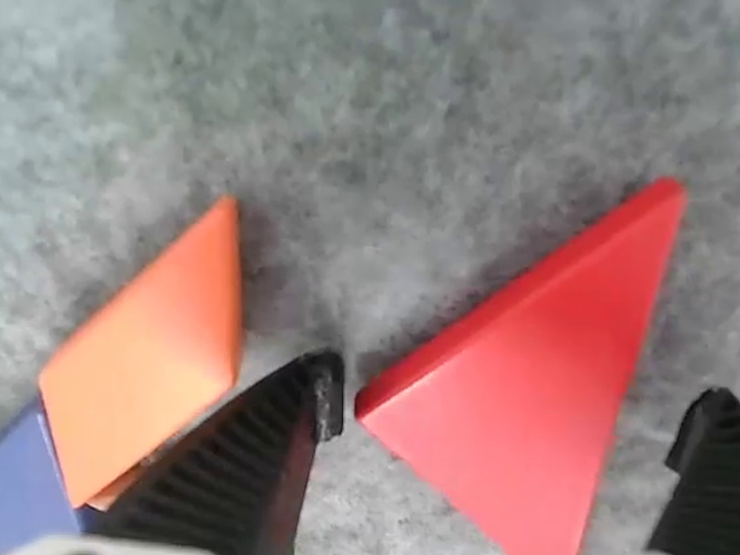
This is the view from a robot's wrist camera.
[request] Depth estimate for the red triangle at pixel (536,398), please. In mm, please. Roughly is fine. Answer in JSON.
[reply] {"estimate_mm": 113}
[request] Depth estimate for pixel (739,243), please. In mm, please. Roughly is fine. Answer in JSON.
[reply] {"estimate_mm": 102}
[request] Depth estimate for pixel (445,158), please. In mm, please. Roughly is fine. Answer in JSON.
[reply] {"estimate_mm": 96}
